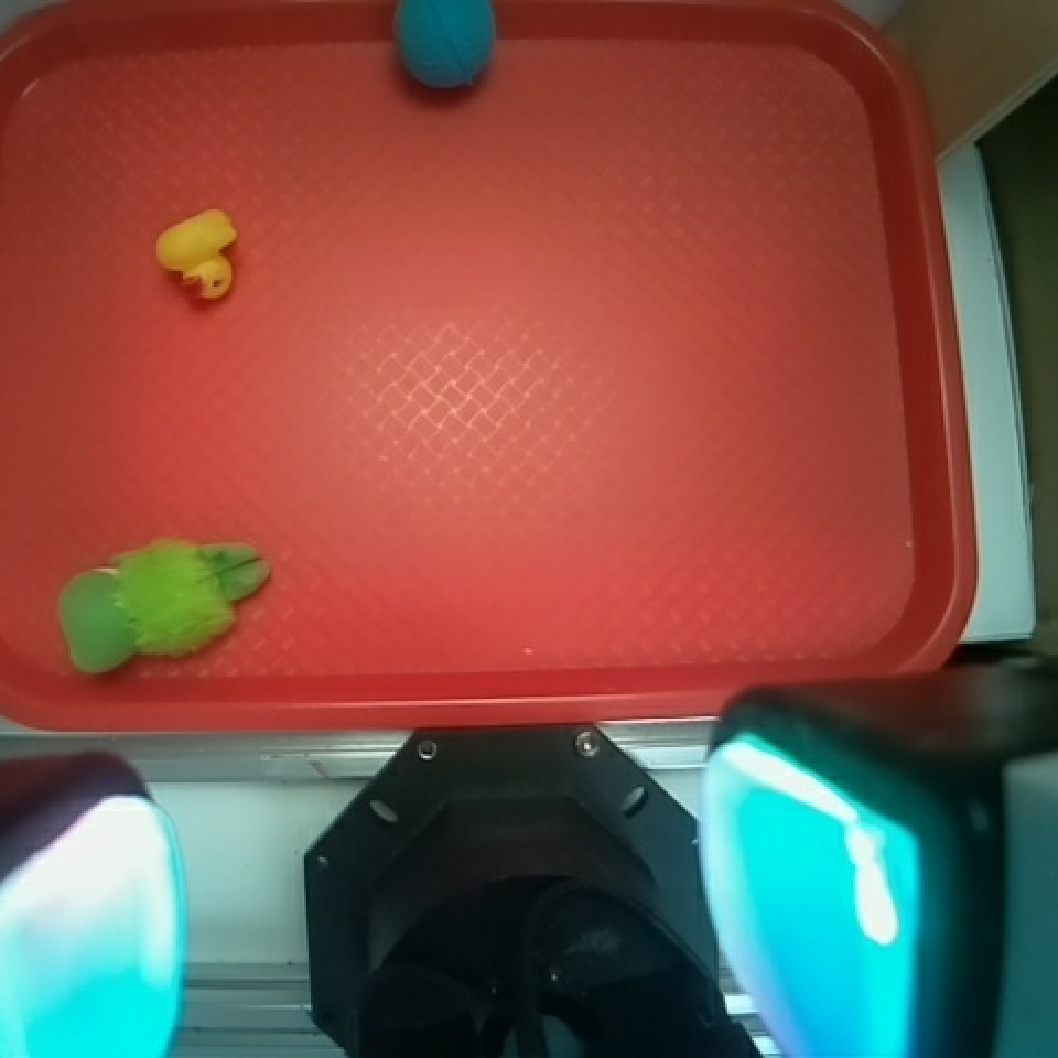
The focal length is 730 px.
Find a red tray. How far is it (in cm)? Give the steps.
Location: (660, 441)
Edges: (451, 95), (451, 724)
Size in pixels = 724 - 95 = 629 px
Real size ≈ 25.7 cm
Distance = focal length · real size / size in pixels = 730 · 25.7 / 629 = 29.8 cm
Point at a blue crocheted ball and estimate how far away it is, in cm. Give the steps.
Location: (444, 38)
Edges: (395, 45), (494, 45)
Size in pixels = 494 - 395 = 99 px
Real size ≈ 4.1 cm
Distance = focal length · real size / size in pixels = 730 · 4.1 / 99 = 30.2 cm
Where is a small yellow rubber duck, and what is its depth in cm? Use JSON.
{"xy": [197, 252], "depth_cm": 28.0}
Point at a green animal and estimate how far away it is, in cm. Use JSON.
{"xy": [157, 602], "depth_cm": 25.5}
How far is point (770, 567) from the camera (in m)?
0.290
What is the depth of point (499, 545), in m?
0.289
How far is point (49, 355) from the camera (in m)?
0.286
